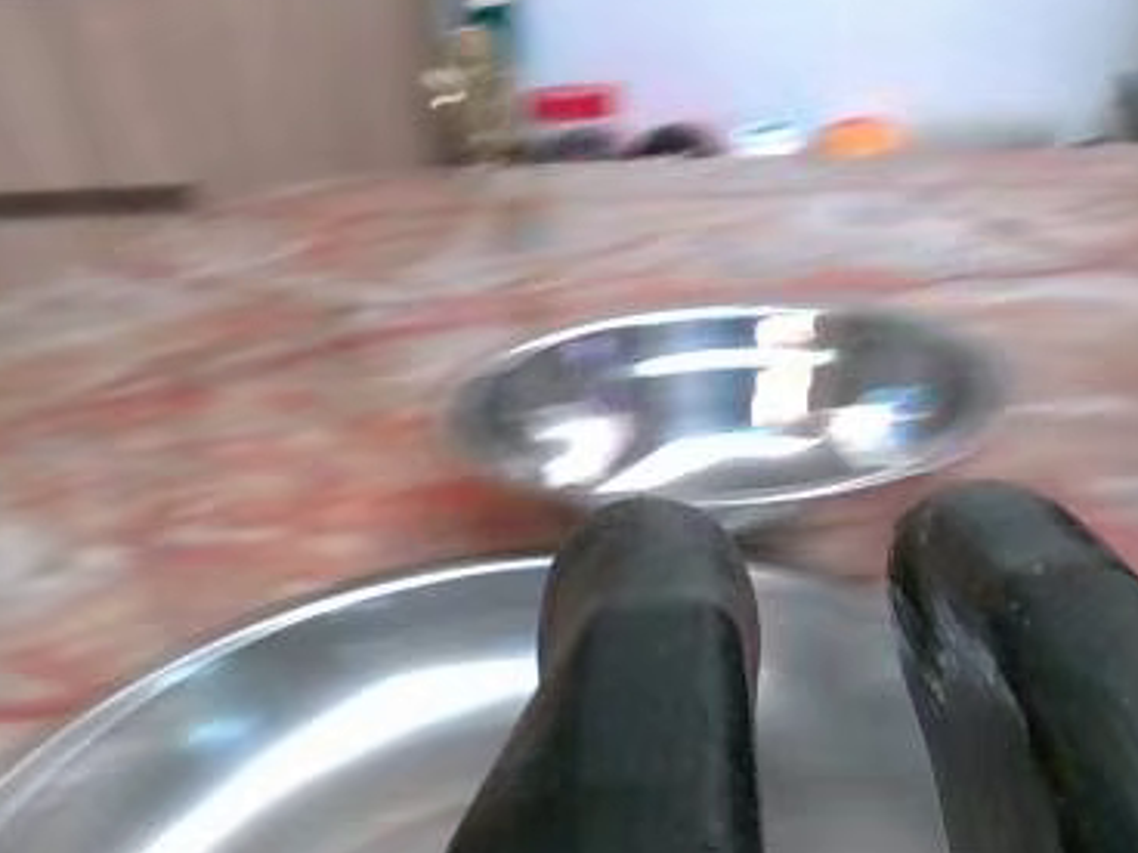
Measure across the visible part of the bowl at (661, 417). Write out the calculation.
Physical size ≈ 14.2 cm
Opposite edges: (453, 417), (994, 417)
Size in the image = 994 − 453 = 541 px
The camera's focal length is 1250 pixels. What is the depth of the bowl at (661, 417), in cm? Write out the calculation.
Distance from the camera = focal length × physical size ÷ size in the image = 1250 × 14.2 ÷ 541 = 32.8 cm
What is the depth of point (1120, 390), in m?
0.444
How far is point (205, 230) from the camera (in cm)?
82.7
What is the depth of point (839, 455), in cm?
33.9
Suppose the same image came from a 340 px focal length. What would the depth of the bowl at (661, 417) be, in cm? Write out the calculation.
Distance from the camera = focal length × physical size ÷ size in the image = 340 × 14.2 ÷ 541 = 8.9 cm
